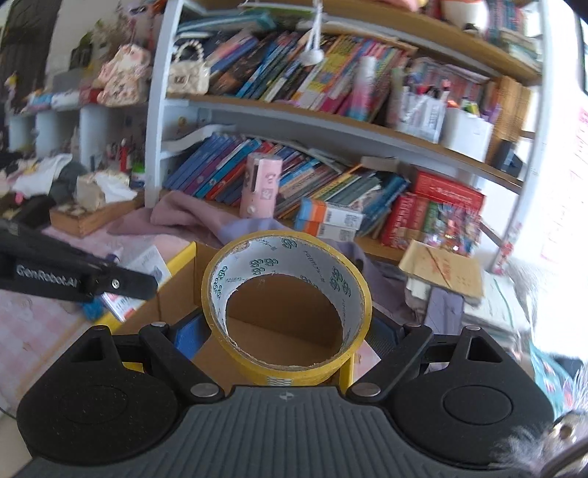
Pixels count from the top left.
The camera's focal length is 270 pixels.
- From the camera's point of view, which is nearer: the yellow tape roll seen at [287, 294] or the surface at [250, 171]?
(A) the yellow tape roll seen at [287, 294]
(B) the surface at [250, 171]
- A
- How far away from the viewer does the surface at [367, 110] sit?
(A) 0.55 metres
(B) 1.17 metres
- A
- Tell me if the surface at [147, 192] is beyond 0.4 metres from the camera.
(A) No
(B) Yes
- B
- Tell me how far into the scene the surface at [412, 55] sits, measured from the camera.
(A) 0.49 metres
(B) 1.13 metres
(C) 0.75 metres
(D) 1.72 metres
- A
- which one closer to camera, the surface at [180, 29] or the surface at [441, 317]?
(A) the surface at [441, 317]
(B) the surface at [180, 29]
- A
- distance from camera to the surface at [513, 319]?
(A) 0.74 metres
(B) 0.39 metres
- B
